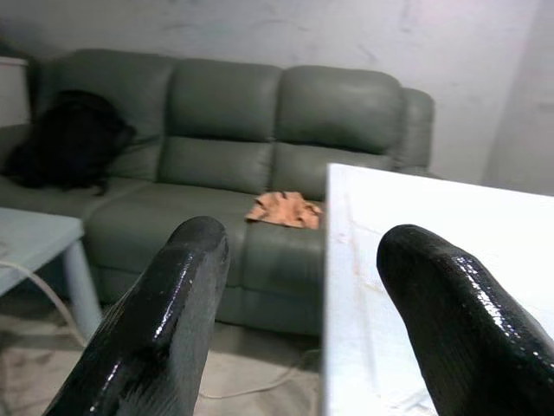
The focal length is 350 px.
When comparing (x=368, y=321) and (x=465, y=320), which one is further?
(x=368, y=321)

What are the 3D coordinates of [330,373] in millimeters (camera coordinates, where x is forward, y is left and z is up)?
(268, -37, -126)

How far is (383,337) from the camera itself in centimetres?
31.0

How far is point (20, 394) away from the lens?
95.0 cm

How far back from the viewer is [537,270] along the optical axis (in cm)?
45.8

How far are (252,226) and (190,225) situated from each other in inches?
39.30

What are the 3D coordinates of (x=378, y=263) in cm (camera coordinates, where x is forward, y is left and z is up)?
(10.6, -2.9, -1.7)

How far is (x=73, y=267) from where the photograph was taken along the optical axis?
3.244ft

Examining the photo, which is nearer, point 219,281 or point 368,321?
point 219,281

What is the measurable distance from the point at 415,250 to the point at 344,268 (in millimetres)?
334

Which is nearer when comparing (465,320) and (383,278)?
(465,320)

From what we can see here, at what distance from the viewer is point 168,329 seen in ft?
0.192

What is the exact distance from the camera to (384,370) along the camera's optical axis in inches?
10.87

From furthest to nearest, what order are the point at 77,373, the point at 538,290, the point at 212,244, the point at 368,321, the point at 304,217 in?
the point at 304,217
the point at 538,290
the point at 368,321
the point at 212,244
the point at 77,373

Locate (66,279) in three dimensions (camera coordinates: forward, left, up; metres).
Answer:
(1.008, 0.613, -0.204)

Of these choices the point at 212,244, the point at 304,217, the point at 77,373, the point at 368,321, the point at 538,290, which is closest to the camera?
the point at 77,373

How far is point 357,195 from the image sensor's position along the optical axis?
0.668 m

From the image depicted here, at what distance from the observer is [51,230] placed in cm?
92.5

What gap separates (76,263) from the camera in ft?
3.251

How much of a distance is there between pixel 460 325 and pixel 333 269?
344 millimetres

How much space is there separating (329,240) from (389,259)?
374mm

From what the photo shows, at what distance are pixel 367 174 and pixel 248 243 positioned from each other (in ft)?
1.363
